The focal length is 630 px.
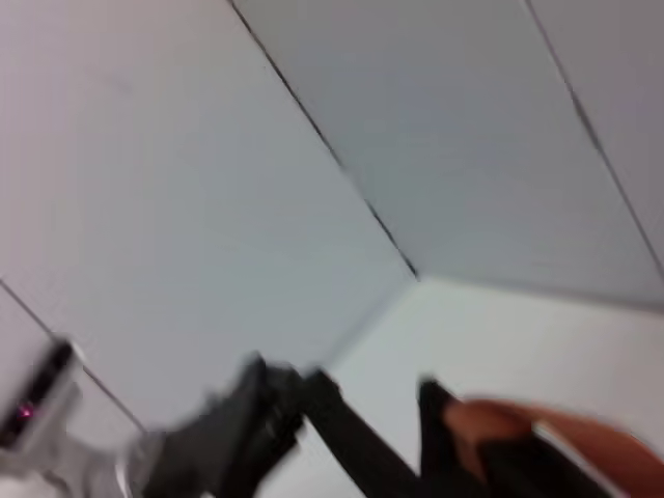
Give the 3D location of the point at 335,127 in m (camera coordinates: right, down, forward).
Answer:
(-0.005, -0.156, 0.795)

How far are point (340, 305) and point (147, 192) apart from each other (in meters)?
0.304

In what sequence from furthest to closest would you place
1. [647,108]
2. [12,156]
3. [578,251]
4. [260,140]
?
[260,140] > [12,156] > [578,251] > [647,108]

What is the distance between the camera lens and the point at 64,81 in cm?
70.7

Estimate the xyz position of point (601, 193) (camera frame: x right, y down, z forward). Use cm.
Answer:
(21.5, -4.7, 51.9)

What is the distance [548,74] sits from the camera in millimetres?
469

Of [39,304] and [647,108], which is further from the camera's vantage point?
[39,304]

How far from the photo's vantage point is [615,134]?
0.459 metres

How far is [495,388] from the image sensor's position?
0.611 meters

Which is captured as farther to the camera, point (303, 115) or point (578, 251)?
point (303, 115)

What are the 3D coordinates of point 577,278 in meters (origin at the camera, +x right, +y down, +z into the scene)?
(0.236, 0.028, 0.628)

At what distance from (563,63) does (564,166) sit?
0.107 m

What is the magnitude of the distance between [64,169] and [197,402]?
12.72 inches

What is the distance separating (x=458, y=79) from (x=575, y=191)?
14.1 cm

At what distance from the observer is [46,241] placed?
70.9 centimetres

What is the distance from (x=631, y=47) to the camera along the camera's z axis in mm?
404

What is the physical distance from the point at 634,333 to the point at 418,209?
0.296 m

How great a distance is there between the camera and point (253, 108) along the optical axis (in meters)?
0.810

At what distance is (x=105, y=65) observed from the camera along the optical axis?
0.725 m

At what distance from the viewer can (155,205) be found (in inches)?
29.96

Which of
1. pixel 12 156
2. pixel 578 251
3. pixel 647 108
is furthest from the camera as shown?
pixel 12 156

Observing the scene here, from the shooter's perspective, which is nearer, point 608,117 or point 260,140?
point 608,117

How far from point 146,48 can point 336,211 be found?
0.316 m
